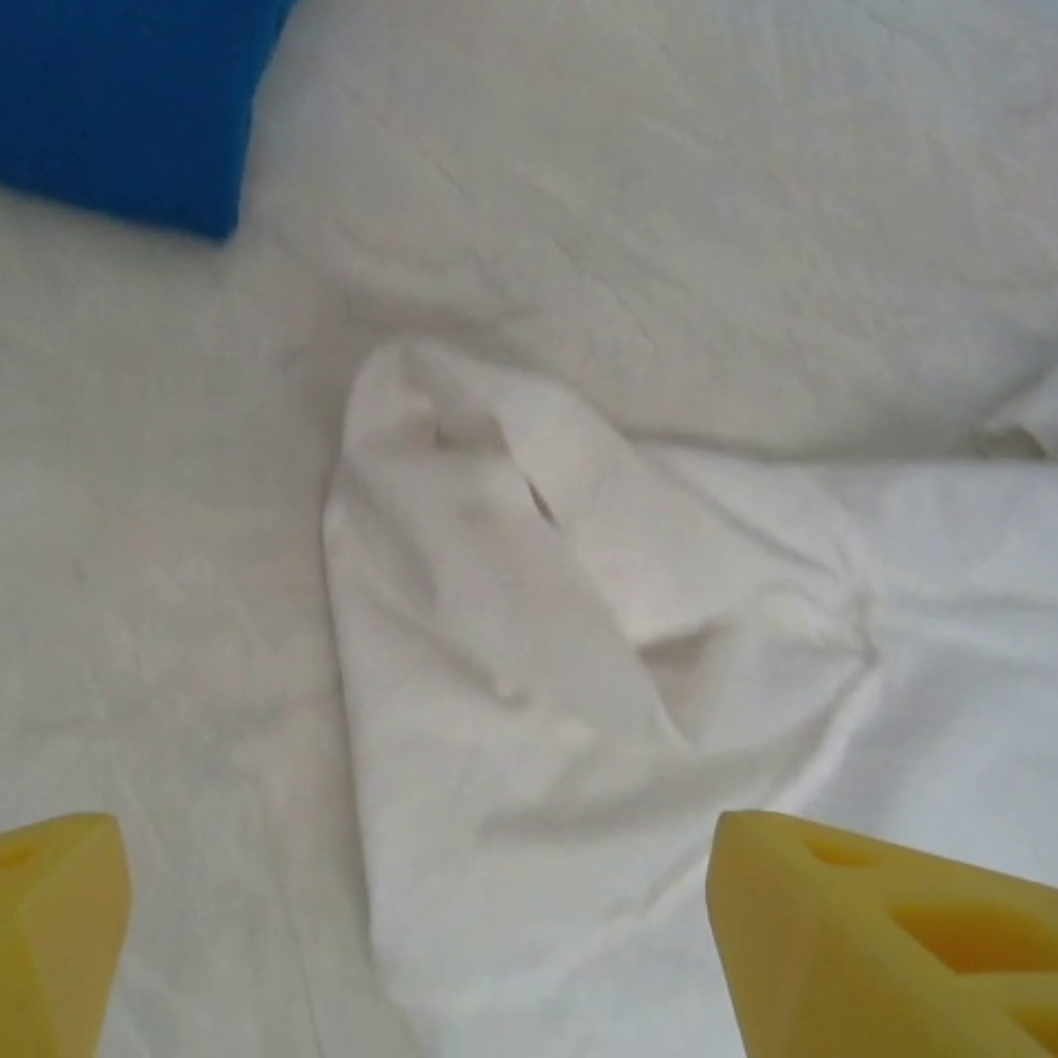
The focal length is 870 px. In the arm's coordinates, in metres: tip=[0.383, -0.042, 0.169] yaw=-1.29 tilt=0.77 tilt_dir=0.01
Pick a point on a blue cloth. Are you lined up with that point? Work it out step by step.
Blue cloth: at (5, 89)
Where the gripper would land if lowered straight down: (275, 815)
Gap right in the picture ≈ -0.084 m
Gap up in the picture ≈ 0.190 m
Picture right, in the arm's axes = (cos(yaw), sin(yaw)) = (cos(-1.29), sin(-1.29)) = (0.277, -0.961)
Picture up, in the arm's axes = (-sin(yaw), cos(yaw)) = (0.961, 0.277)
Move = gap right * picture right + gap up * picture up = -0.084 * (0.277, -0.961) + 0.190 * (0.961, 0.277) = (0.159, 0.133) m
Goal = tip + move = (0.383, -0.042) + (0.159, 0.133) = (0.542, 0.091) m
Distance to move = sqrt(0.159^2 + 0.133^2) = 0.207 m
Lined up (within 0.02 m)? 0.207 >= 0.02, so no
